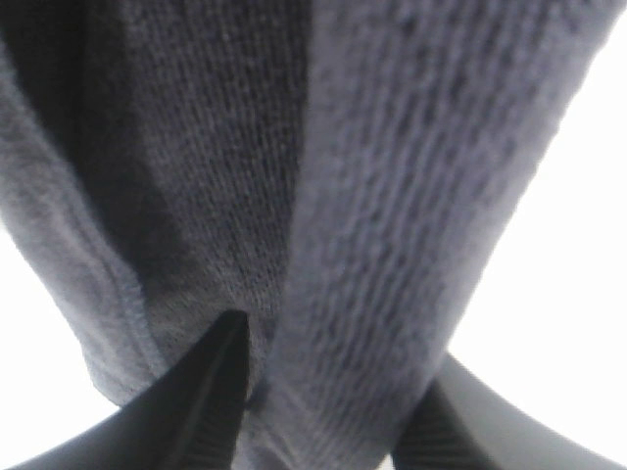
camera distance: the surface at (406, 401) less than the surface at (66, 363)?
Yes
Between the surface at (8, 416) and the surface at (212, 416), which is further from where the shot was taken? Answer in a sentence.
Between the surface at (212, 416) and the surface at (8, 416), the more distant from the lens is the surface at (8, 416).
Relative to the surface at (383, 411), how far back does the surface at (484, 329) sit? Report lengths in metres. Answer in a sentence.
Measured from the camera, the surface at (484, 329) sits behind the surface at (383, 411) by 0.287 meters.
distance the surface at (108, 433) and the surface at (66, 363)
Report lengths in metres. Answer in a sentence.
From the surface at (108, 433) to the surface at (66, 363) it is 0.272 meters.
